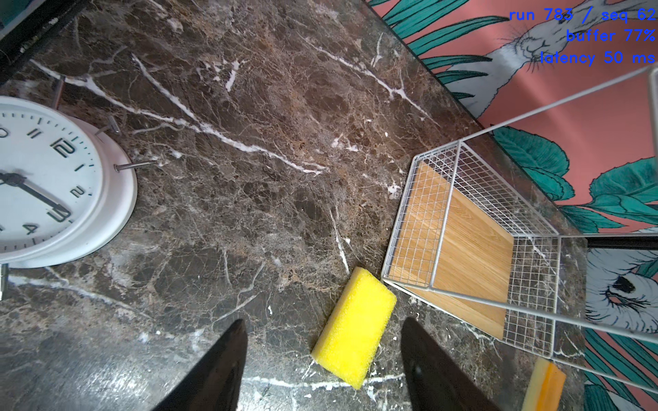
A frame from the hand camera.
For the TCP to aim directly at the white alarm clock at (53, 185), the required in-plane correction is 0.189 m left and 0.022 m up.
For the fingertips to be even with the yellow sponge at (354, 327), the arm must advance 0.127 m.
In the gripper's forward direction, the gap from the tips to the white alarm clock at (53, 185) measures 0.091 m.
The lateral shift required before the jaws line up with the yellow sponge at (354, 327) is 0.042 m right.
